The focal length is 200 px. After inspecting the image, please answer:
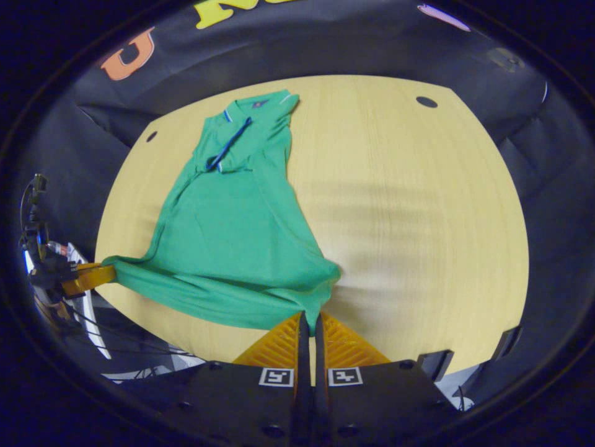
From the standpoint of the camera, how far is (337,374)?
5.9 centimetres

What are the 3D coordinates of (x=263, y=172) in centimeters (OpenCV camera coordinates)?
(-5.6, -9.3, 30.4)

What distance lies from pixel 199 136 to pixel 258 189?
28.4 centimetres

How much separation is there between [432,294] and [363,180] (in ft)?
0.69

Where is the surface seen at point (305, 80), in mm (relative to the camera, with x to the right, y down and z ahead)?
(13, -463, 420)

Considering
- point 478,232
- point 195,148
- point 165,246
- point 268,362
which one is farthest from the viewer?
point 195,148

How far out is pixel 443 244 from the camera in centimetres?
21.6

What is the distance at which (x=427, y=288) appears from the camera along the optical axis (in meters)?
0.20

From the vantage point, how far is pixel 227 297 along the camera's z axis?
23.7 cm

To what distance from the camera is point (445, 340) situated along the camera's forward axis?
0.17 m

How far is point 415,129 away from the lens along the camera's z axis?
0.29 m

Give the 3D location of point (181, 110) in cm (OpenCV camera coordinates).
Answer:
(-44.0, -48.1, 52.3)

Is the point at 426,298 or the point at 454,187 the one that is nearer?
the point at 426,298

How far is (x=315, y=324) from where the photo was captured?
0.12 meters

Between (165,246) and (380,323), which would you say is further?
(165,246)

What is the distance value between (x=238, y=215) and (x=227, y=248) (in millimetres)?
58

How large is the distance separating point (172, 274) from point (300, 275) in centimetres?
21.6

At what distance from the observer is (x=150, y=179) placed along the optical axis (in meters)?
0.40

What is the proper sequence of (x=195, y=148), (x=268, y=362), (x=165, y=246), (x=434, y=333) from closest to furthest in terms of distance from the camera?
(x=268, y=362) → (x=434, y=333) → (x=165, y=246) → (x=195, y=148)

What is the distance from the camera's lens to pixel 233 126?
0.37m

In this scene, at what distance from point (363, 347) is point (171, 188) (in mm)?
441

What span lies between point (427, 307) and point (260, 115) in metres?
0.50

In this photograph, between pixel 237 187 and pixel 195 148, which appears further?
pixel 195 148
